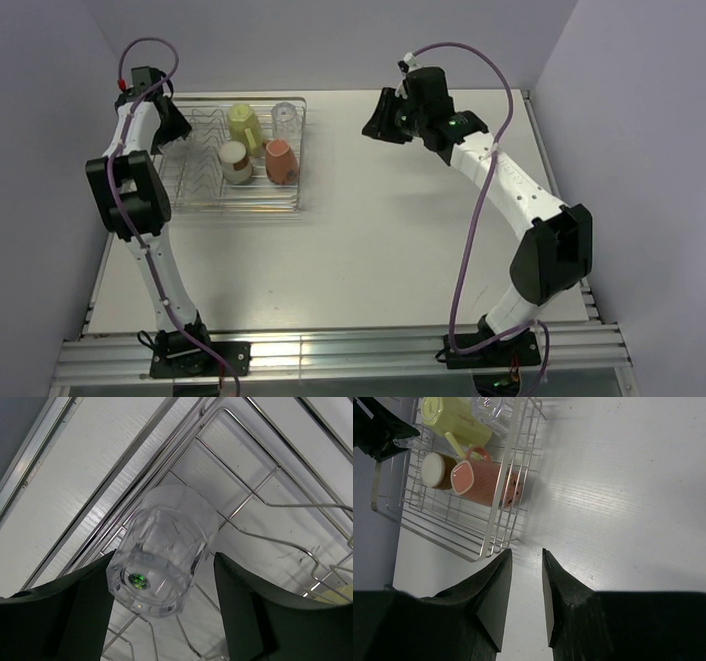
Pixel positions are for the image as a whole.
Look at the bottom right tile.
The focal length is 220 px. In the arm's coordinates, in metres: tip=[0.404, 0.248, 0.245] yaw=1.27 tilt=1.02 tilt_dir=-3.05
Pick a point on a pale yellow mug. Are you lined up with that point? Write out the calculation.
Pale yellow mug: at (455, 422)
Where the gripper would land if lowered vertically: (609, 543)
Offset right in the image ≈ -0.224 m
Offset up in the image ≈ 0.208 m
Image right, in the arm's axes = (cos(yaw), sin(yaw)) = (cos(1.27), sin(1.27)) = (0.296, 0.955)
Image up, in the arm's axes = (-sin(yaw), cos(yaw)) = (-0.955, 0.296)
Move = offset right × image right + offset up × image up = -0.224 × (0.296, 0.955) + 0.208 × (-0.955, 0.296) = (-0.265, -0.152) m
Goal = tip + move = (0.404, 0.248) + (-0.265, -0.152) = (0.139, 0.096) m
Distance to move = √((-0.265)² + (-0.152)²) = 0.305 m
Lined up (within 0.02 m)? 0.305 ≥ 0.02, so no
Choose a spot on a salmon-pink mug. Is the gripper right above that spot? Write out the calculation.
Salmon-pink mug: at (485, 485)
Where the gripper would land if lowered vertically: (609, 543)
Offset right in the image ≈ -0.158 m
Offset up in the image ≈ 0.091 m
Image right, in the arm's axes = (cos(yaw), sin(yaw)) = (cos(1.27), sin(1.27)) = (0.296, 0.955)
Image up, in the arm's axes = (-sin(yaw), cos(yaw)) = (-0.955, 0.296)
Move = offset right × image right + offset up × image up = -0.158 × (0.296, 0.955) + 0.091 × (-0.955, 0.296) = (-0.134, -0.124) m
Goal = tip + move = (0.404, 0.248) + (-0.134, -0.124) = (0.270, 0.124) m
Distance to move = √((-0.134)² + (-0.124)²) = 0.183 m
Lined up (within 0.02 m)? 0.183 ≥ 0.02, so no
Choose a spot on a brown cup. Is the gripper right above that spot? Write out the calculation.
Brown cup: at (438, 469)
Where the gripper would land if lowered vertically: (609, 543)
Offset right in the image ≈ -0.268 m
Offset up in the image ≈ 0.132 m
Image right, in the arm's axes = (cos(yaw), sin(yaw)) = (cos(1.27), sin(1.27)) = (0.296, 0.955)
Image up, in the arm's axes = (-sin(yaw), cos(yaw)) = (-0.955, 0.296)
Move = offset right × image right + offset up × image up = -0.268 × (0.296, 0.955) + 0.132 × (-0.955, 0.296) = (-0.205, -0.217) m
Goal = tip + move = (0.404, 0.248) + (-0.205, -0.217) = (0.199, 0.031) m
Distance to move = √((-0.205)² + (-0.217)²) = 0.299 m
Lined up (within 0.02 m)? 0.299 ≥ 0.02, so no
